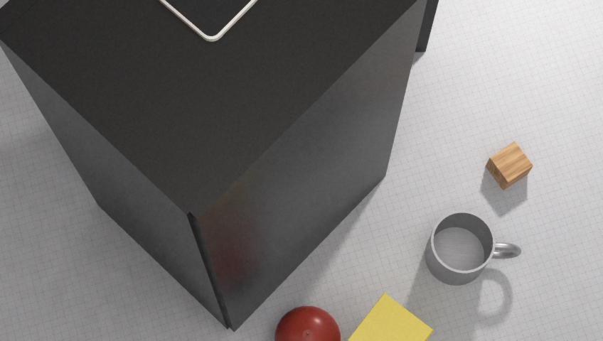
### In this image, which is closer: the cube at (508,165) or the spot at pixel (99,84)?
I'd say the spot at pixel (99,84).

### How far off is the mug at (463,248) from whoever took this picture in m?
1.54 m or so.

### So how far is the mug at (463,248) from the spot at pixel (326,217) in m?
Around 0.21 m, point to point.

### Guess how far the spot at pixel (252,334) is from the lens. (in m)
Somewhere near 1.52 m.

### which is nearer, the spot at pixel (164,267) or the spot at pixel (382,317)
The spot at pixel (382,317).

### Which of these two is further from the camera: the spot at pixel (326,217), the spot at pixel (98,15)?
It would be the spot at pixel (326,217).

